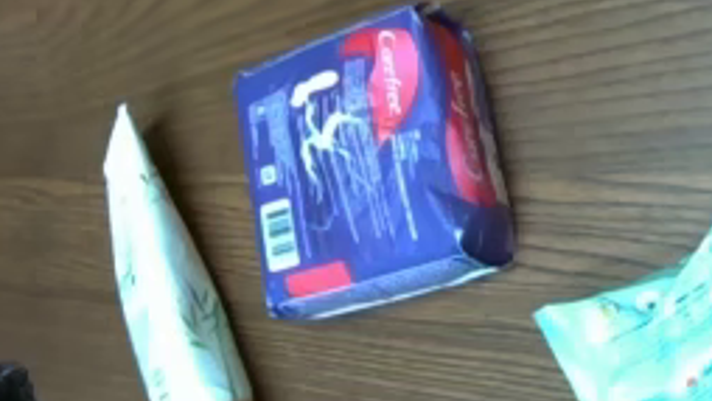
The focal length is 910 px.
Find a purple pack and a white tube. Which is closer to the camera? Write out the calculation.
Purple pack: at (368, 141), depth ≈ 42.3 cm
White tube: at (200, 396), depth ≈ 47.0 cm
Compare the depths: 42.3 < 47.0
Answer: purple pack
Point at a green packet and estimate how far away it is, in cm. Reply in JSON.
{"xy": [674, 349], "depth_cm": 37.6}
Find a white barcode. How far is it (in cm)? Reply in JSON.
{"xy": [276, 211], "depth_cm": 44.9}
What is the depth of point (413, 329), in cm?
46.6
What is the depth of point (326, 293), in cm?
43.3
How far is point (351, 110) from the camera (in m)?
0.43
